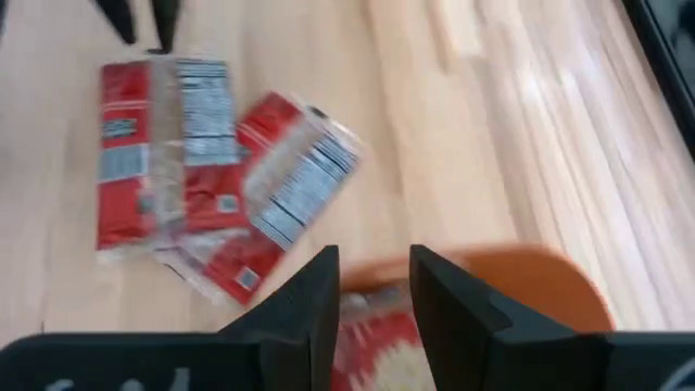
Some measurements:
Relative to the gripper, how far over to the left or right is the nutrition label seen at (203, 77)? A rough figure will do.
14 centimetres left

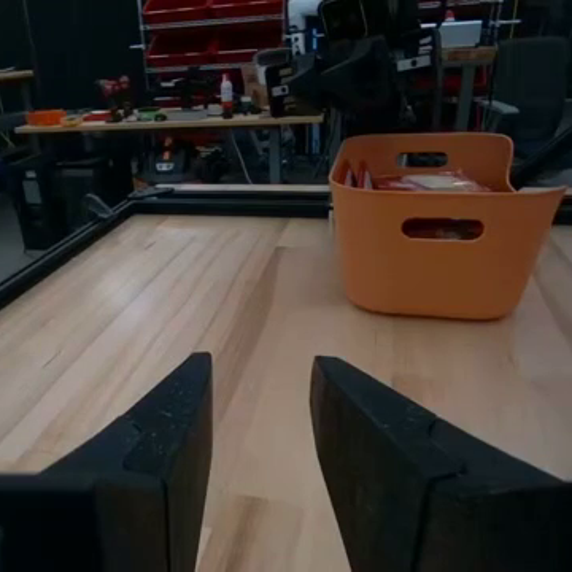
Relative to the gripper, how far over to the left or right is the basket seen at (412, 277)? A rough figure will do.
15 centimetres right

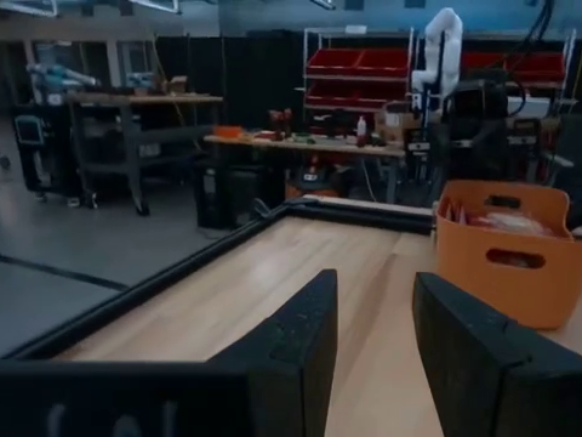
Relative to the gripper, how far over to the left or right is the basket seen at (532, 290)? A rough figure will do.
20 centimetres right

